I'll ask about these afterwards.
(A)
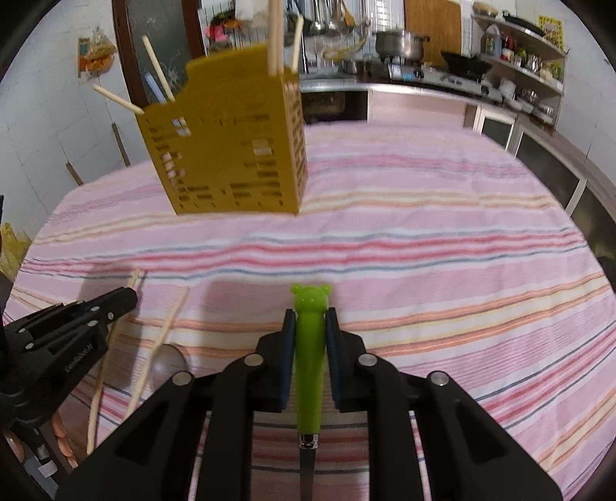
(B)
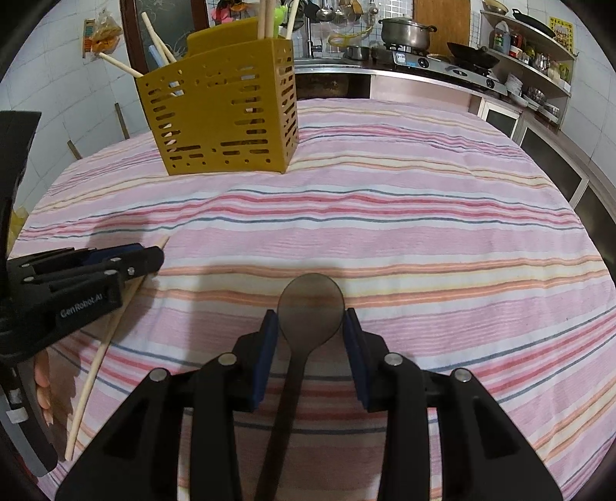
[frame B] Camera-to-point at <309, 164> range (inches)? 8.7 inches
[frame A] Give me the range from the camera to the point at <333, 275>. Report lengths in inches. 6.8 inches
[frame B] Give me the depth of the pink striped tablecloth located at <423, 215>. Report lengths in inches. 6.7 inches
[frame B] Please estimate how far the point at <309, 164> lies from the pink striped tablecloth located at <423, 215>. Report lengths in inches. 4.6 inches
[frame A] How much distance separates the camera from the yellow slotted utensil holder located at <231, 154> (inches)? 7.4 inches
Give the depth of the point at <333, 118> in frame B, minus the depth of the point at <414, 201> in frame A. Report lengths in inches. 2.8 inches
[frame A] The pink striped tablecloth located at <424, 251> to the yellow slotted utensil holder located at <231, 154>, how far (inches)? 7.2 inches
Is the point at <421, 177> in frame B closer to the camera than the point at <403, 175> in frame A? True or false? True
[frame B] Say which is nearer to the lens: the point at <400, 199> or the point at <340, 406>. The point at <340, 406>
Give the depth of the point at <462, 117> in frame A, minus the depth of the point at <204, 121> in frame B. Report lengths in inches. 27.3 inches
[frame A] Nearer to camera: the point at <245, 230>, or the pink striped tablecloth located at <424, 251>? The pink striped tablecloth located at <424, 251>
